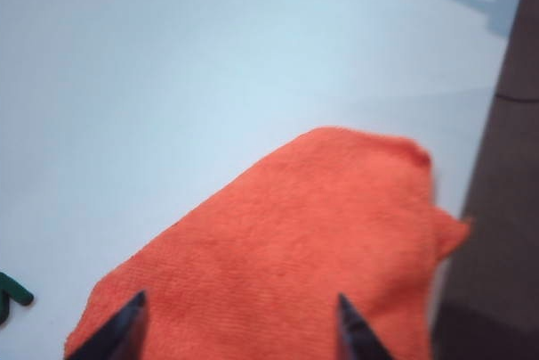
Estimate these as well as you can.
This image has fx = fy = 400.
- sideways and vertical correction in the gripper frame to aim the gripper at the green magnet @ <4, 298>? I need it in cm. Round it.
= left 12, then down 7
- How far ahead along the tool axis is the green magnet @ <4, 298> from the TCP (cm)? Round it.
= 7
